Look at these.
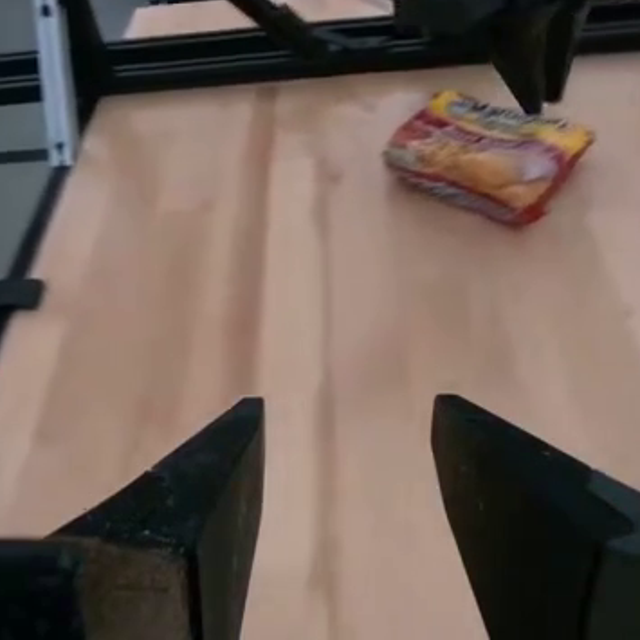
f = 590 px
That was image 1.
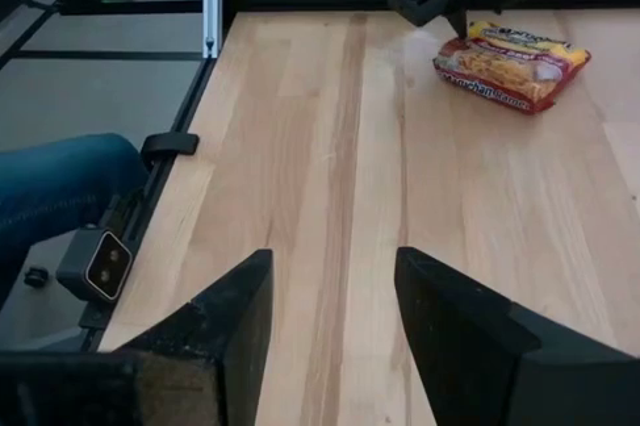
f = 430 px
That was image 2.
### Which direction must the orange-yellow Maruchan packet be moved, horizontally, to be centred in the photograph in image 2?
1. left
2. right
1

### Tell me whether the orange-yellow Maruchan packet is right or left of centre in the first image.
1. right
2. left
1

